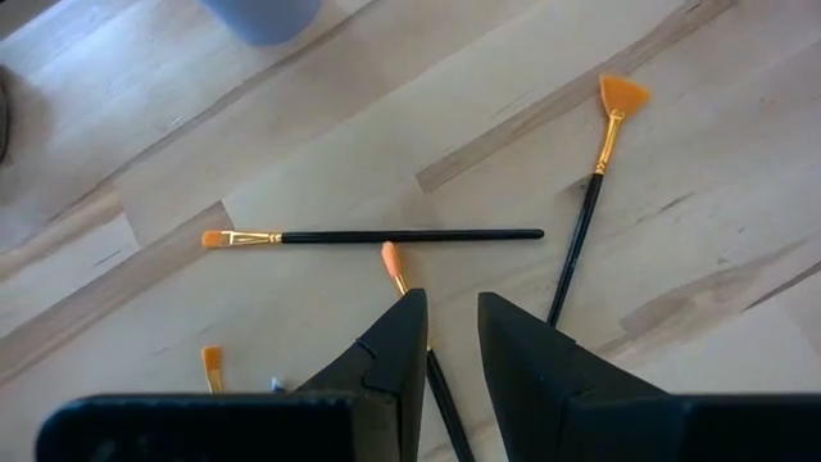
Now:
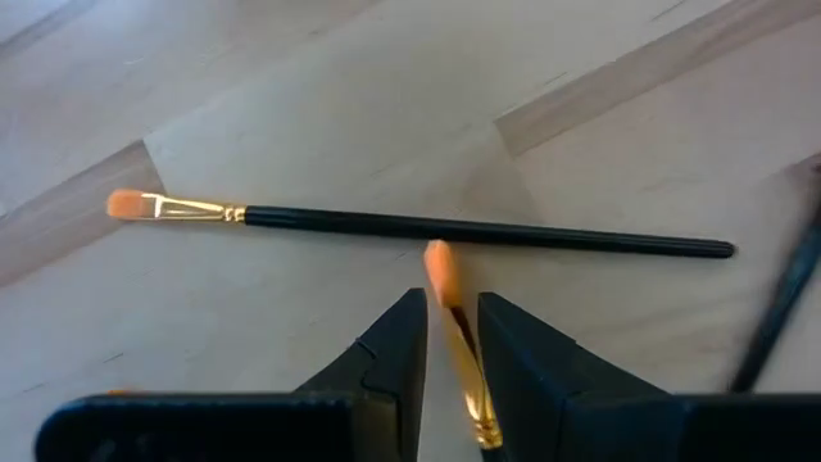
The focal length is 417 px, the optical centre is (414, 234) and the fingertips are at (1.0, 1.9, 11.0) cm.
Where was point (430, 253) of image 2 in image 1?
[384, 249]
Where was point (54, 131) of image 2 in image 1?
[169, 200]
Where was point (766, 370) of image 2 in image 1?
[565, 299]
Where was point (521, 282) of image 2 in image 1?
[435, 262]
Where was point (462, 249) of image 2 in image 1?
[401, 246]
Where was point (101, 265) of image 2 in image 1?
[199, 274]
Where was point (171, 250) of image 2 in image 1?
[239, 262]
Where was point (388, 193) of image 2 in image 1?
[360, 218]
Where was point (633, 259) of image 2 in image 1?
[493, 243]
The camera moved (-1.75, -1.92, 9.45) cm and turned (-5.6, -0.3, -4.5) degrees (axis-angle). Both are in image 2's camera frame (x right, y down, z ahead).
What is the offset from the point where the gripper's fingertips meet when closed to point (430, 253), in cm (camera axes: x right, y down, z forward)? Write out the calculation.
Match in image 1: (384, 249)
Lens distortion: small
With the camera's turn undone = (384, 249) rotated by (5.6, 0.3, 4.5) degrees = (387, 206)
Shift in y = 206 - 253 = -47 px
Pixels from centre = 206 - 234 = -28 px
Depth = (focal length * move down - pixels from centre * move ahead) / shift = (417 * (-1.92) - (-28) * 9.45) / (-47) = (-800.64 - (-264.6)) / (-47) = -536.04 / (-47) = 11.4 cm
Right of the camera = (x - centre x) * depth / focal length = (430 - 414) * 11.4 / 417 = 0.4 cm
Down from the camera = (y - centre y) * depth / focal length = (253 - 234) * 11.4 / 417 = 0.5 cm
From the fingertips = (right, down, depth) - fingertips = (0.4, 0.5, 11.4) - (1.0, 1.9, 11.0) = (-0.6, -1.4, 0.4) cm
If I closed now, would that point be between the fingertips? maybe
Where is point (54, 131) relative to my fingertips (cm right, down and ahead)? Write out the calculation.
Match in image 1: (169, 200)
Lens distortion: small
With the camera's turn undone = (169, 200) rotated by (5.6, 0.3, 4.5) degrees = (173, 139)
Shift in x = 173 - 54 = 119 px
Pixels from centre = 173 - 414 = -241 px
Depth = (focal length * move right - pixels from centre * move ahead) / shift = (417 * (-1.75) - (-241) * 9.45) / 119 = (-729.75 - (-2277.45)) / 119 = 1547.7 / 119 = 13.0 cm
Right of the camera: about -11.4 cm
Down from the camera: about -3.3 cm
From the fingertips = (right, down, depth) - fingertips = (-11.4, -3.3, 13.0) - (1.0, 1.9, 11.0) = (-12.4, -5.2, 2.0) cm
If I closed now, would that point be between the fingertips? no
